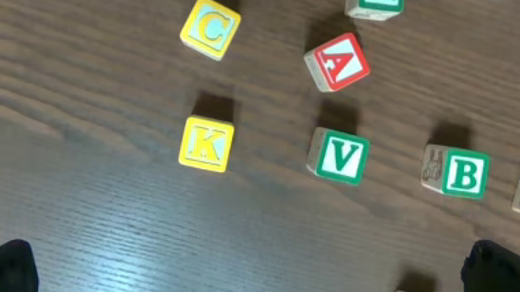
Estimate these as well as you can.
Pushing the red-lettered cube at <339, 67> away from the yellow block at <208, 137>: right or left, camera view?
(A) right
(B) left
A
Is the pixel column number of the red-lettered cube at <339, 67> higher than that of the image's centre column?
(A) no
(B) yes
B
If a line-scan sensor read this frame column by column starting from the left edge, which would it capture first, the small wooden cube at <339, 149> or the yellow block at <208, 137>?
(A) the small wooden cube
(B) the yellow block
B
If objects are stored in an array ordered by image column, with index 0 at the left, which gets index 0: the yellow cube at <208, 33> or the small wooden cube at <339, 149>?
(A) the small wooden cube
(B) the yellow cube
B
